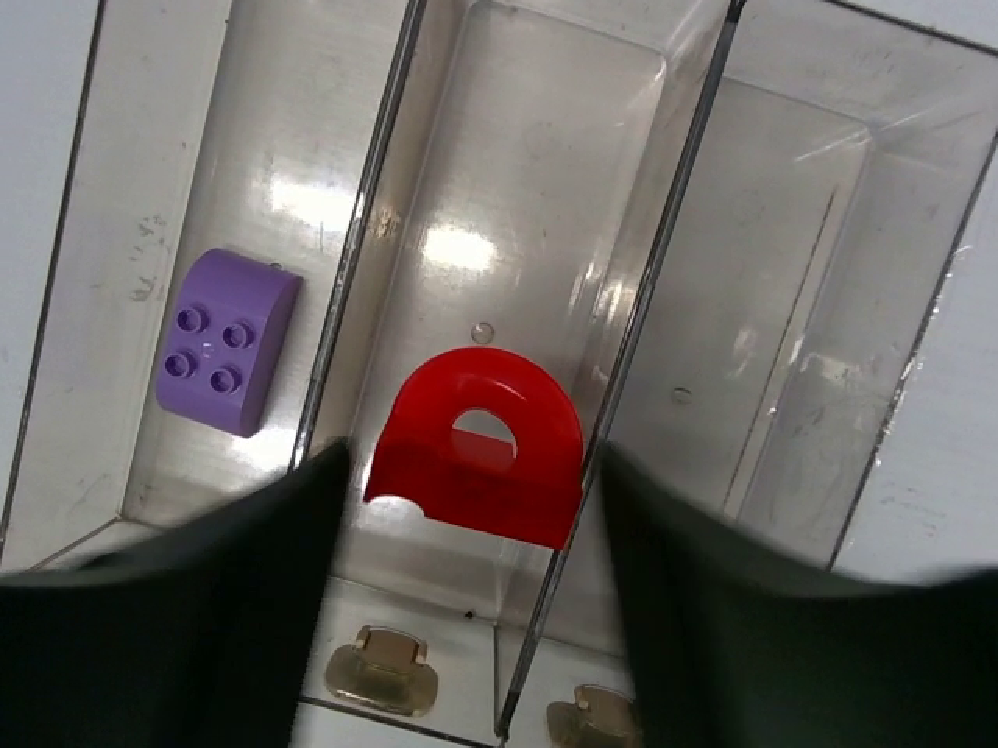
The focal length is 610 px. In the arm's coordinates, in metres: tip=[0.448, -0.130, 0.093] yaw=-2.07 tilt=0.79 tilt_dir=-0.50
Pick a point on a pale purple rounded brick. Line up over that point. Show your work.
Pale purple rounded brick: pixel (228, 342)
Going straight down, the gripper lands at: (472, 450)
Error right in the image ≈ -0.084 m
Error up in the image ≈ 0.024 m
Image right, in the arm's axes = (cos(yaw), sin(yaw)) = (cos(-2.07), sin(-2.07)) = (-0.479, -0.878)
Image up, in the arm's axes = (-sin(yaw), cos(yaw)) = (0.878, -0.479)
Move = error right × image right + error up × image up = -0.084 × (-0.479, -0.878) + 0.024 × (0.878, -0.479) = (0.061, 0.062) m
New position = tip + move = (0.448, -0.130) + (0.061, 0.062) = (0.509, -0.068) m
Length of the move = √(0.061² + 0.062²) = 0.087 m
Lined up to begin with (within 0.02 m)? 0.087 ≥ 0.02, so no
